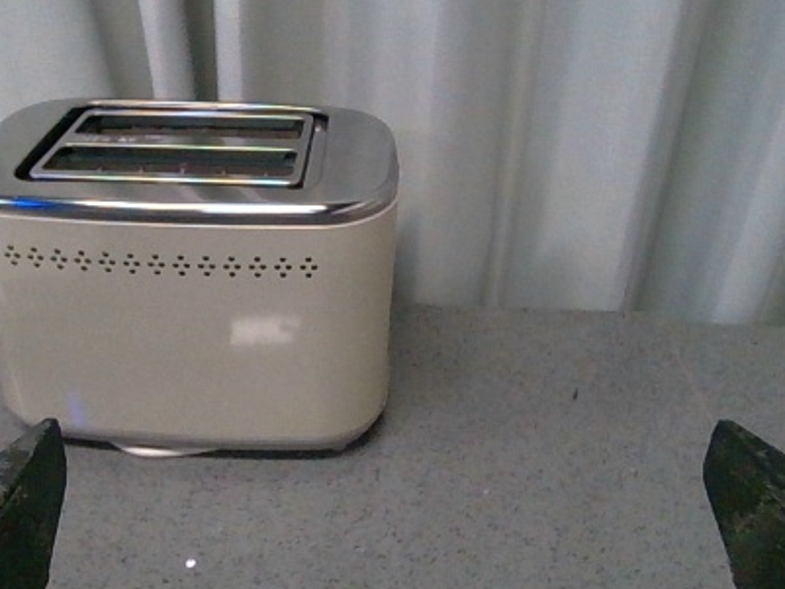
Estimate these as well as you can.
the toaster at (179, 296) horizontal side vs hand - Left
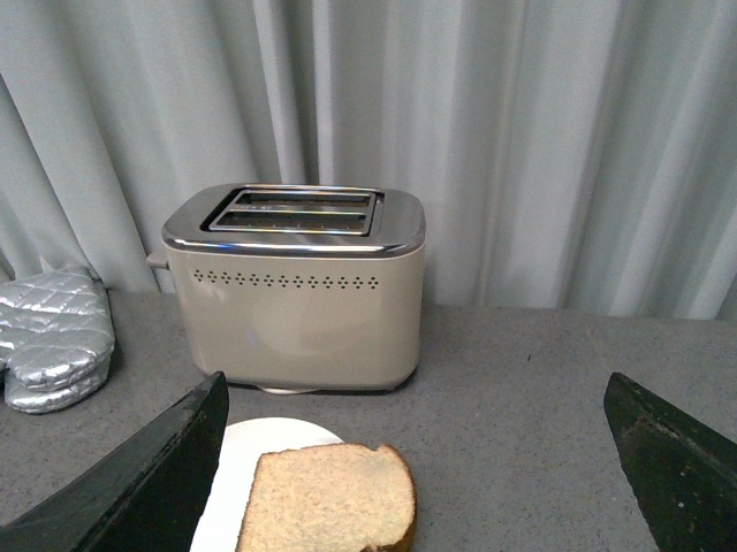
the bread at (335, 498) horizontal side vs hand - Left
